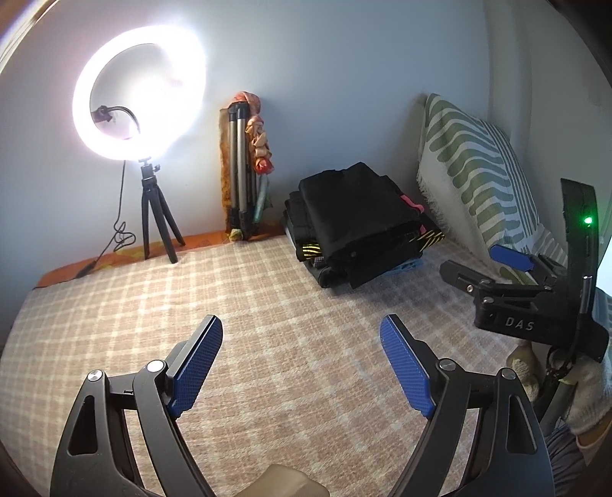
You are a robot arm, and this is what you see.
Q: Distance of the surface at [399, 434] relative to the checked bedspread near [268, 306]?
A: 26.4 cm
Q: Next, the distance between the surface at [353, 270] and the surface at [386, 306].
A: 8.5 cm
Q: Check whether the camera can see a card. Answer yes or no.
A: no
